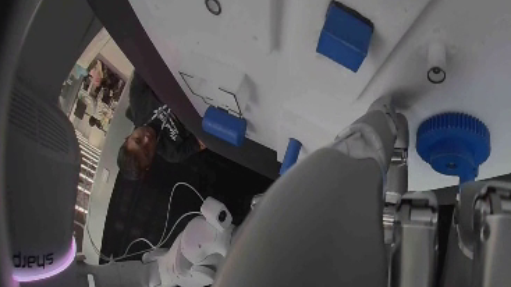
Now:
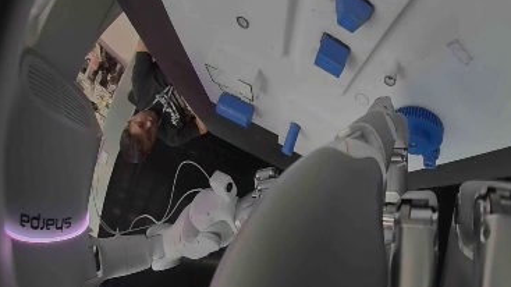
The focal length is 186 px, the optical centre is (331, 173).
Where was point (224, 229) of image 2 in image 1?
[218, 260]
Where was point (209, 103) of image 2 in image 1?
[198, 118]
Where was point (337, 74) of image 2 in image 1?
[354, 66]
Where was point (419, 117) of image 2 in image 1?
[464, 128]
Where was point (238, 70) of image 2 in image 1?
[218, 76]
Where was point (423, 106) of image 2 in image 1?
[470, 113]
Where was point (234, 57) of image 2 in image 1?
[213, 60]
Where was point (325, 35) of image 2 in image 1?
[333, 5]
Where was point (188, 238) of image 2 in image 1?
[181, 270]
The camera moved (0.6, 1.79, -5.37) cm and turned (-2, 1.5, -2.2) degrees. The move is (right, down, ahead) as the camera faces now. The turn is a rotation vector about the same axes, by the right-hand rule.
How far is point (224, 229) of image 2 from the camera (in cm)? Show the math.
Same point in image 1: (218, 260)
Lens distortion: too large to triangulate
Depth ~ 34.9 cm
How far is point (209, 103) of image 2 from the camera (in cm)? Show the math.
Same point in image 1: (198, 118)
Lens distortion: too large to triangulate
Depth ~ 38.7 cm
